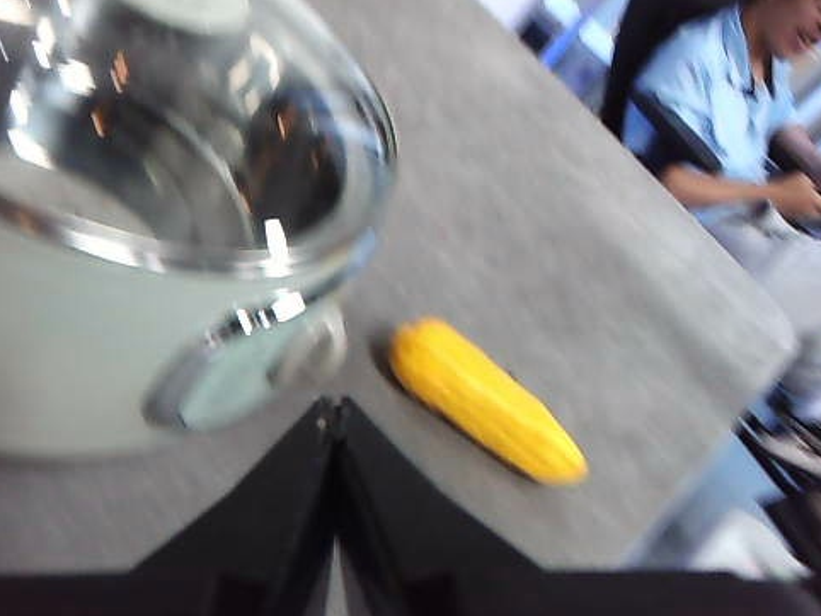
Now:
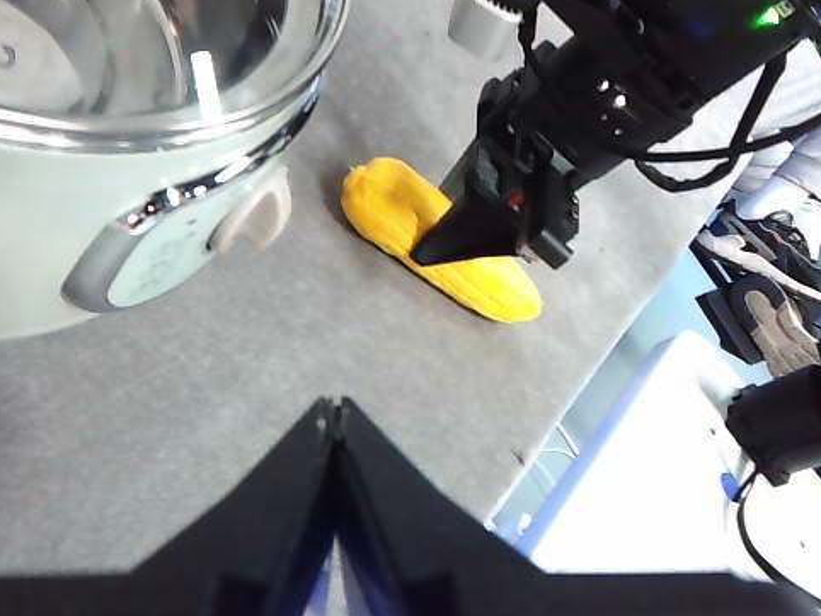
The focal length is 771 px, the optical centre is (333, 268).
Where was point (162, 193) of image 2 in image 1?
[234, 314]
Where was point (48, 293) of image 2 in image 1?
[127, 404]
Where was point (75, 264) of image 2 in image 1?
[154, 377]
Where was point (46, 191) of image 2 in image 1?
[142, 304]
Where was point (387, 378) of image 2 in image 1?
hidden
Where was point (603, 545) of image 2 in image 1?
out of view
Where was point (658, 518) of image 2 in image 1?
out of view
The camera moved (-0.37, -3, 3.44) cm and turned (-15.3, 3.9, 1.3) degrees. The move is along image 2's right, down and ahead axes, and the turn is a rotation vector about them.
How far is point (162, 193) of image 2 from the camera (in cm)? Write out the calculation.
In image 1: (234, 314)
Lens distortion: small
Corrected for the turn = (234, 314) rotated by (15.3, -3.9, -1.3) degrees = (176, 108)
Shift in y = 108 - 193 = -85 px
Pixels from centre = 108 - 268 = -160 px
Depth = (focal length × move down - pixels from centre × move ahead) / shift = (771 × (-3) - (-160) × 3.44) / (-85) = (-2313 - (-550.4)) / (-85) = -1762.6 / (-85) = 20.7 cm
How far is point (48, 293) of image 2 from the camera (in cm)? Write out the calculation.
In image 1: (127, 404)
Lens distortion: small
Corrected for the turn = (127, 404) rotated by (15.3, -3.9, -1.3) degrees = (73, 202)
Shift in y = 202 - 293 = -91 px
Pixels from centre = 202 - 268 = -66 px
Depth = (focal length × move down - pixels from centre × move ahead) / shift = (771 × (-3) - (-66) × 3.44) / (-91) = (-2313 - (-227.04)) / (-91) = -2085.96 / (-91) = 22.9 cm
